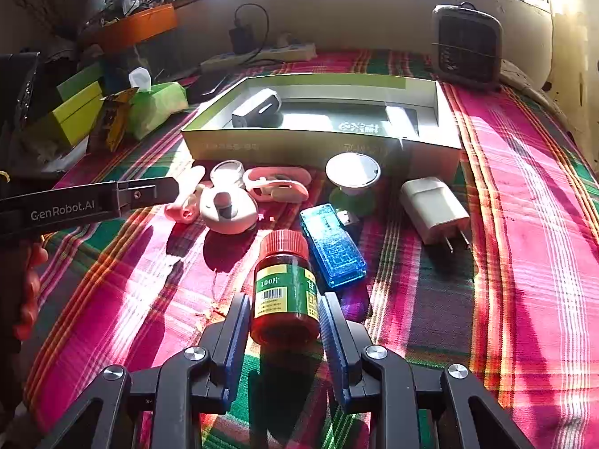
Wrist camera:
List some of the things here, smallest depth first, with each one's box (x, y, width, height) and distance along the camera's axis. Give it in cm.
1. brown pill bottle: [250, 230, 70, 119], 10.5 cm
2. white power adapter: [400, 177, 70, 75], 14.2 cm
3. white round plastic device: [326, 152, 55, 44], 16.0 cm
4. white round plastic device: [200, 185, 59, 50], 17.7 cm
5. pink plastic clip: [243, 167, 69, 36], 19.0 cm
6. open cardboard box: [182, 73, 279, 109], 22.4 cm
7. orange storage box: [85, 4, 92, 50], 43.8 cm
8. white power strip: [200, 43, 116, 30], 45.6 cm

